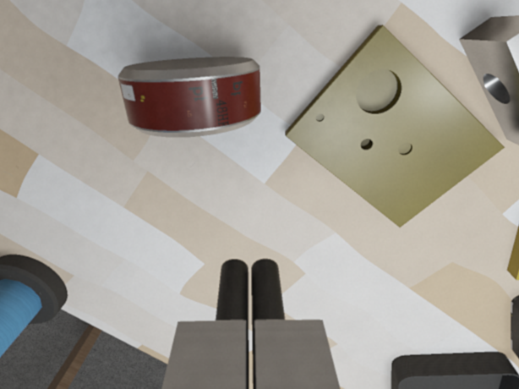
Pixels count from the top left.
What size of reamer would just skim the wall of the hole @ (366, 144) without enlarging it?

roughly 0.009 m

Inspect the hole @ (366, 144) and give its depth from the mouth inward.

roughly 0.010 m

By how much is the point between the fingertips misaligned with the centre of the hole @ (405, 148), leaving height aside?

roughly 0.109 m

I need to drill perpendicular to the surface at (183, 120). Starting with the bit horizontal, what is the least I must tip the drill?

roughly 86°

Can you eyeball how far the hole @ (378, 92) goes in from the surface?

roughly 0.010 m

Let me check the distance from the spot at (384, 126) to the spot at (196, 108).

roughly 0.143 m

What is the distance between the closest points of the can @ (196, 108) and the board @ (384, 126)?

roughly 0.035 m

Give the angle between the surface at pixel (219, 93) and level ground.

roughly 33°

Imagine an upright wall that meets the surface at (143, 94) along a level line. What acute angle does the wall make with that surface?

roughly 68°

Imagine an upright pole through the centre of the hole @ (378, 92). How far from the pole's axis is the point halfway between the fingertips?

roughly 0.099 m

